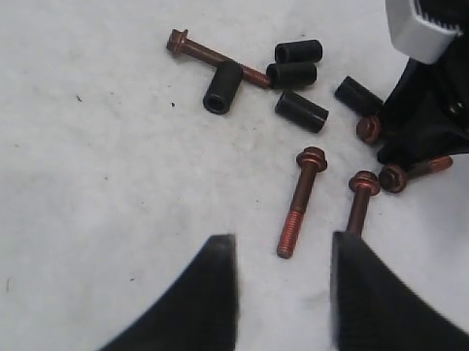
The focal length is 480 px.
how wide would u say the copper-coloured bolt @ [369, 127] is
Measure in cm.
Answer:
1.8cm
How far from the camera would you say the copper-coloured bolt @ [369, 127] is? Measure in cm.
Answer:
33.5cm
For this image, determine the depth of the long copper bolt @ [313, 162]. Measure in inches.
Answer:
11.8in
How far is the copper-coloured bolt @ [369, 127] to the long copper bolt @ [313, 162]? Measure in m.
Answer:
0.060m
